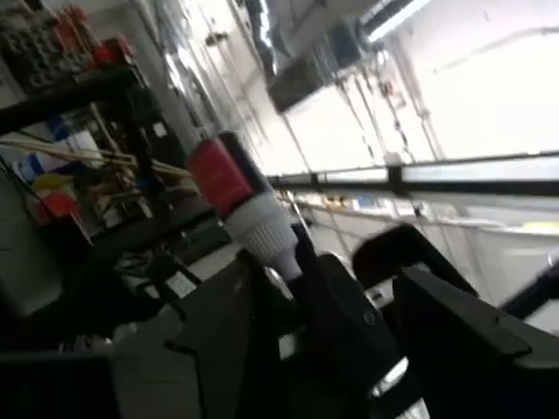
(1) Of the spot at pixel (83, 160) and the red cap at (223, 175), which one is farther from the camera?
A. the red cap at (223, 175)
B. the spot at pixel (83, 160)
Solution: B. the spot at pixel (83, 160)
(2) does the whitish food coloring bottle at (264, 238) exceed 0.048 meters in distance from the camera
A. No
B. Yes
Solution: B. Yes
